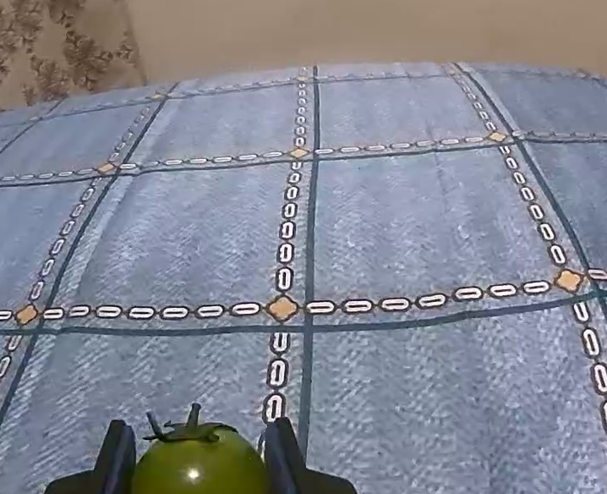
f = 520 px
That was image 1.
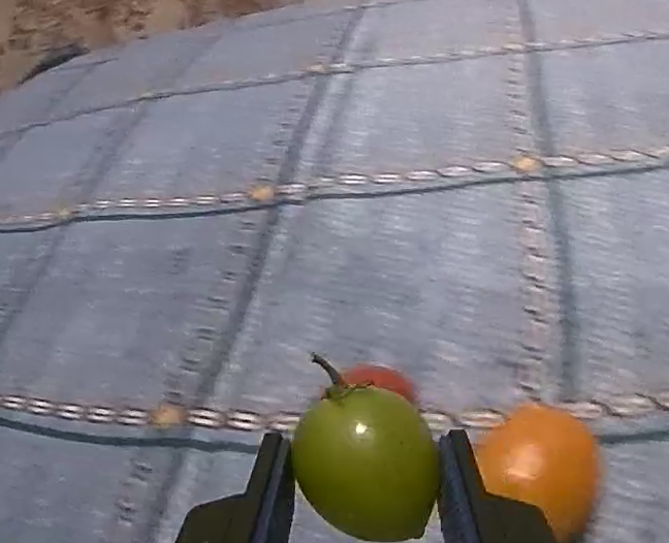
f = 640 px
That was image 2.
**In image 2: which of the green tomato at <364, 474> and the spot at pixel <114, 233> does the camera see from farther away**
spot at pixel <114, 233>

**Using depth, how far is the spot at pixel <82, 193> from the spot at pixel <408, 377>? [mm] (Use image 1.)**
228

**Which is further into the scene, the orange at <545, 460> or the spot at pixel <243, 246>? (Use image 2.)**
spot at pixel <243, 246>

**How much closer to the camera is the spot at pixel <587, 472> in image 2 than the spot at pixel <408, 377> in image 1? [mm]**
45

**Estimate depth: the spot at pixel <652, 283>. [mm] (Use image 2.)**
206

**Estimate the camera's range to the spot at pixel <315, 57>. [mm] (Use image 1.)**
1021

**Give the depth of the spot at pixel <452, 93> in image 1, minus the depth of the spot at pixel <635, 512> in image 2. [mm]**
218

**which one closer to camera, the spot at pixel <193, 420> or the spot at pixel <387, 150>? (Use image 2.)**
spot at pixel <193, 420>

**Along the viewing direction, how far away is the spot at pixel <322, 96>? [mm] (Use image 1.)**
388

